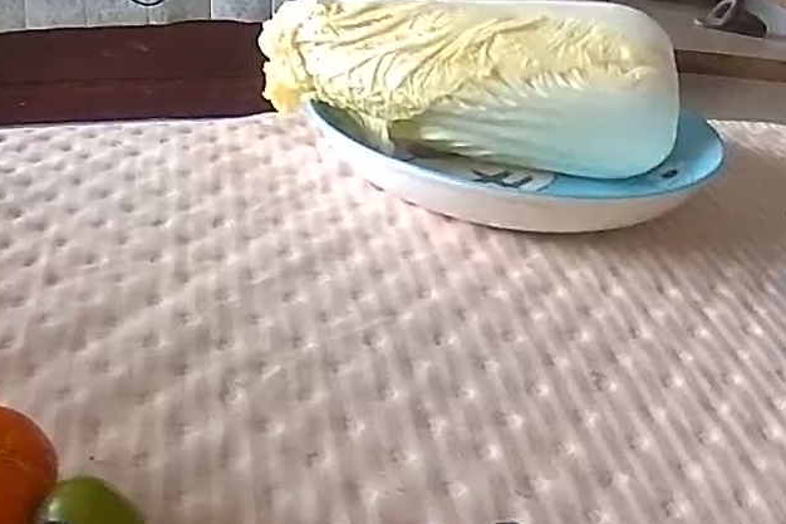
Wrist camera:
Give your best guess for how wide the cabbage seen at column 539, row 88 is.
7.3 cm

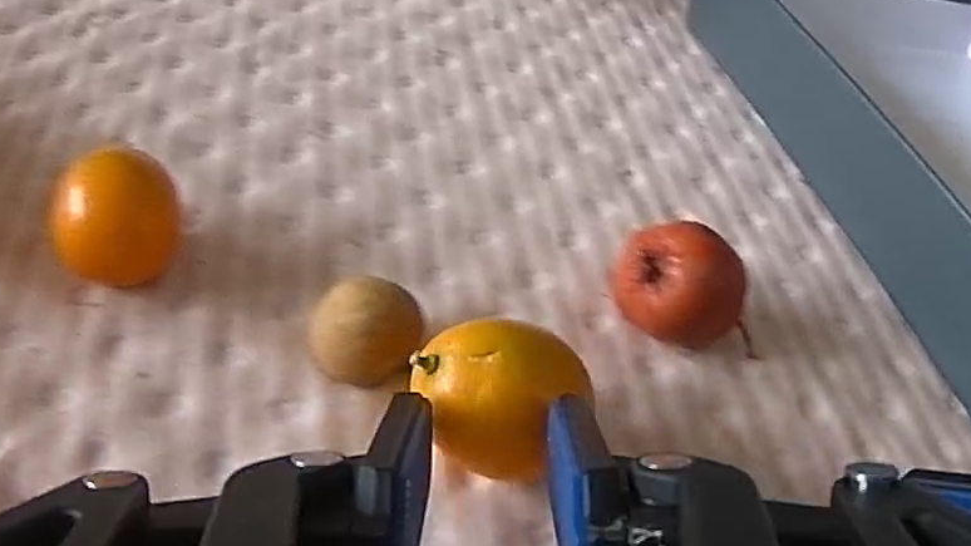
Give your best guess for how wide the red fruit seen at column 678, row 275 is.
3.4 cm

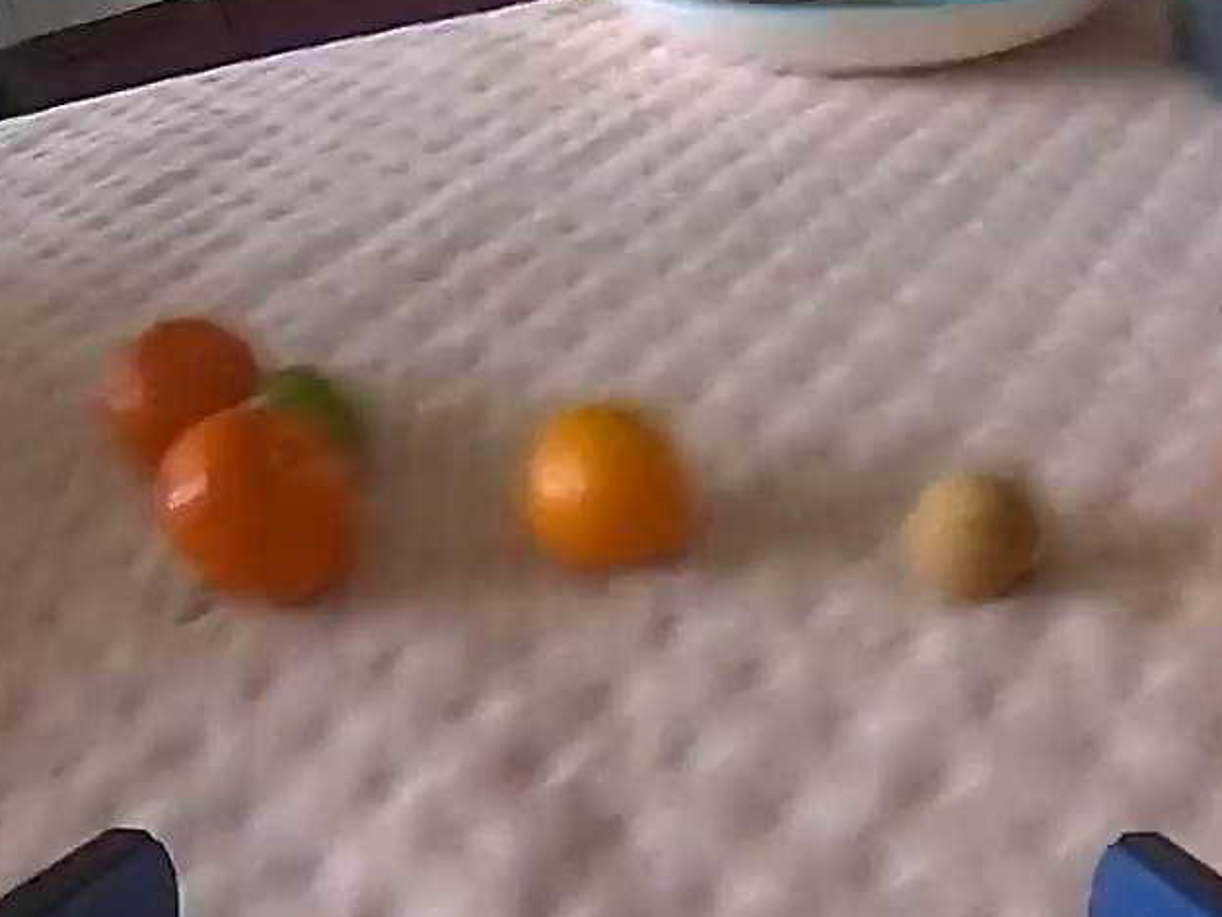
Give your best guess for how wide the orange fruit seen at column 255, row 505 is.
3.6 cm

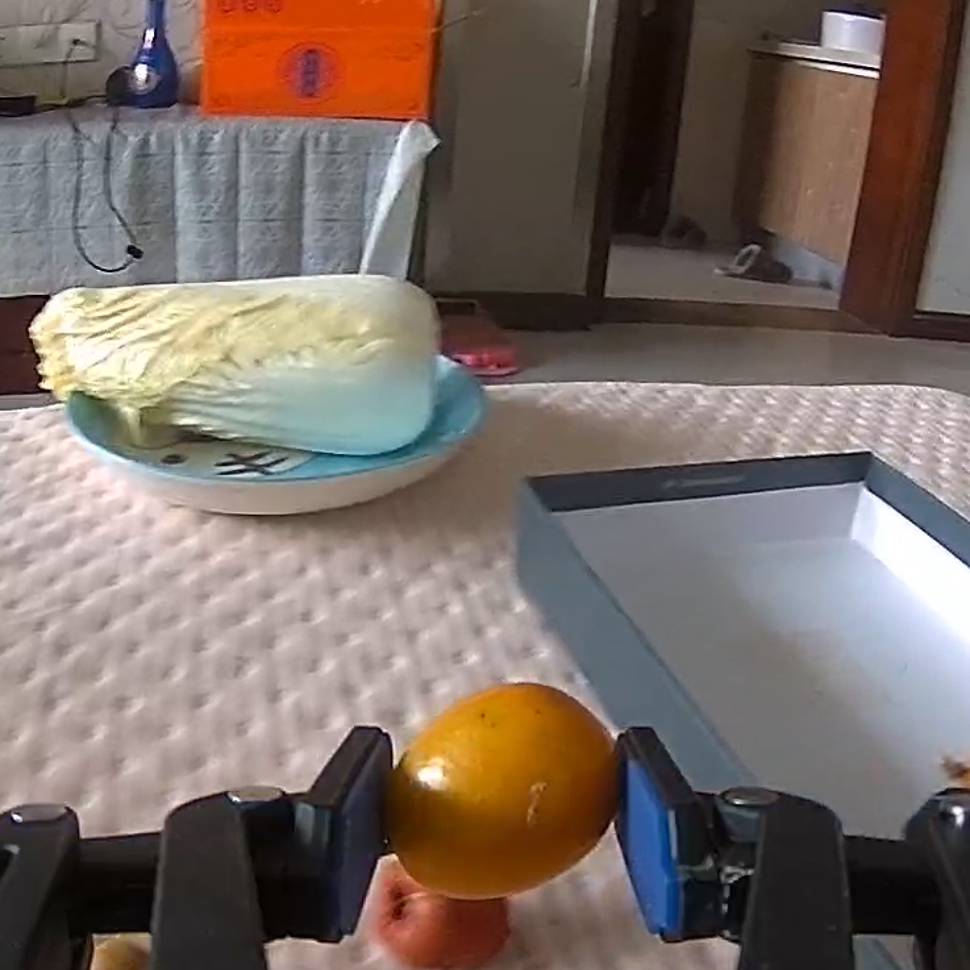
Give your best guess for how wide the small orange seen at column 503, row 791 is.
3.7 cm

